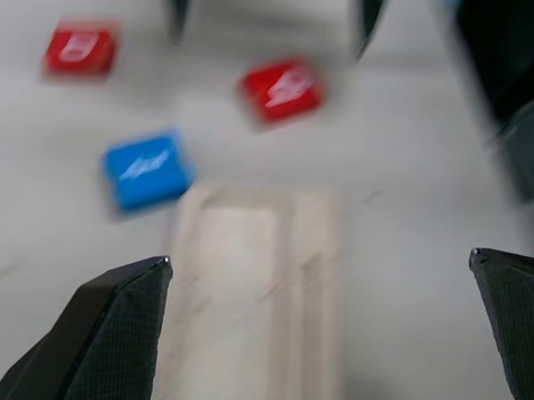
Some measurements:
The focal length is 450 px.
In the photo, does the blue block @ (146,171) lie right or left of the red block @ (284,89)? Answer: left
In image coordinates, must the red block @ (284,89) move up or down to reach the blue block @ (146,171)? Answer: down
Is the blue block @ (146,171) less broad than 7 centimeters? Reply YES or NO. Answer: YES
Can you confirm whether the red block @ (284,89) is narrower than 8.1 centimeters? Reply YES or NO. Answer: YES
